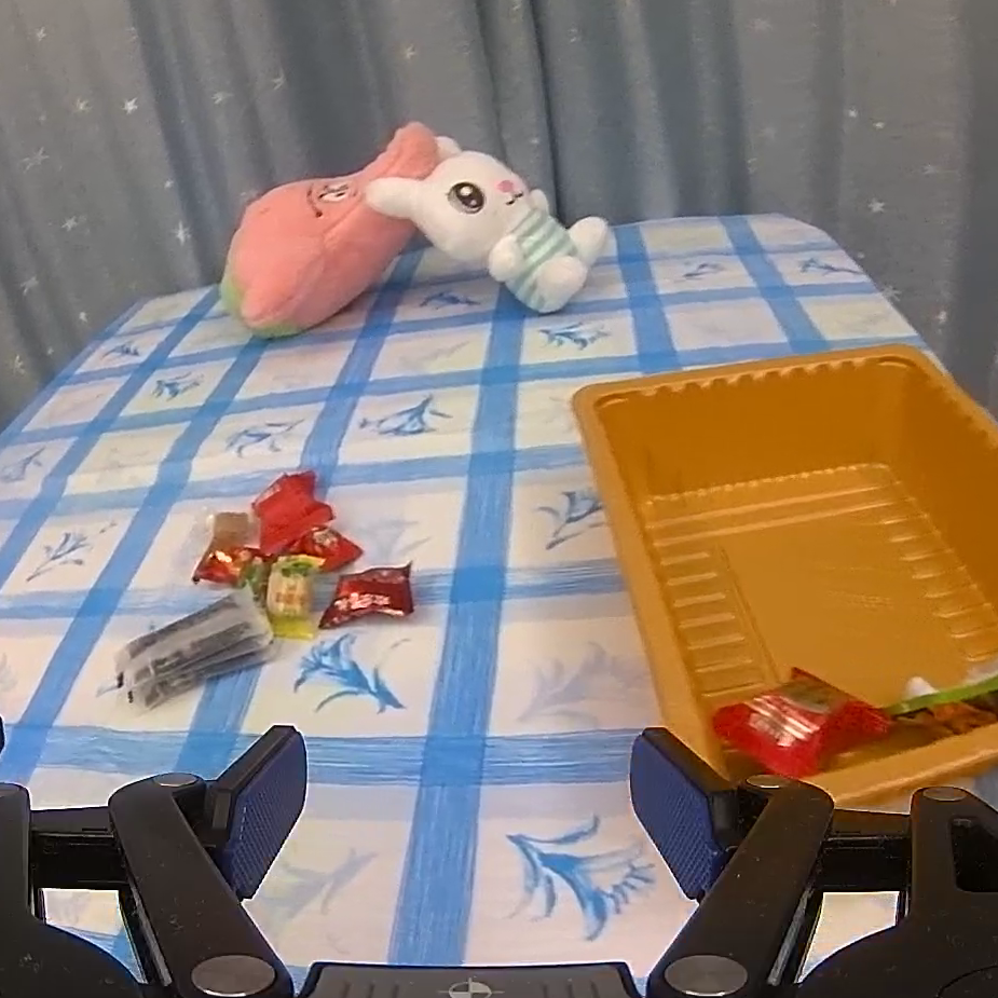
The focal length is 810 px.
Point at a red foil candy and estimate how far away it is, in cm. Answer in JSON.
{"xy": [377, 589], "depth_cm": 40.4}
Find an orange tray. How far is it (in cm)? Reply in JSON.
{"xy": [838, 517], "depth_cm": 40.3}
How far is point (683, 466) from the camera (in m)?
0.43
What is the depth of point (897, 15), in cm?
63.0
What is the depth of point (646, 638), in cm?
28.6
